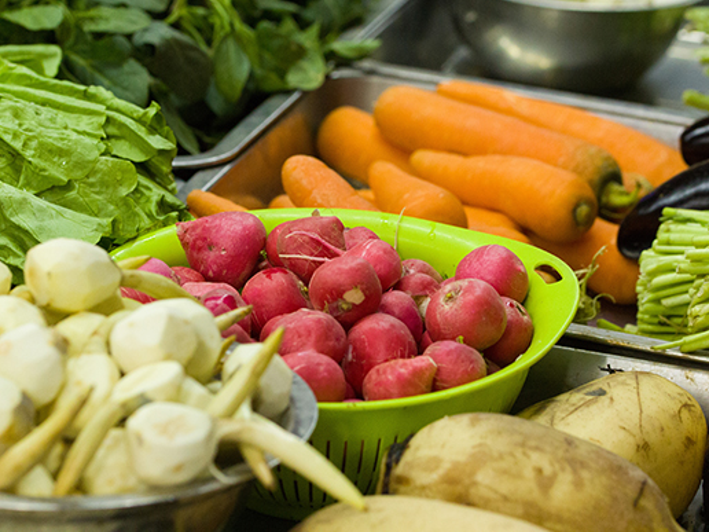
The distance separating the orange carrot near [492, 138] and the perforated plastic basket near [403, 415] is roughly 462 mm.
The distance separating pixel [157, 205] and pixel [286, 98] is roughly 306 mm.
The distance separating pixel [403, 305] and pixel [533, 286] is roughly 89 mm.
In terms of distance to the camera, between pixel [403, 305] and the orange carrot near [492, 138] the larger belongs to the orange carrot near [492, 138].
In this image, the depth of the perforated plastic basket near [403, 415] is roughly 540 mm.
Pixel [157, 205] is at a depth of 712 mm.
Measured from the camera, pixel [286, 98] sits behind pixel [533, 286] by 342 mm.
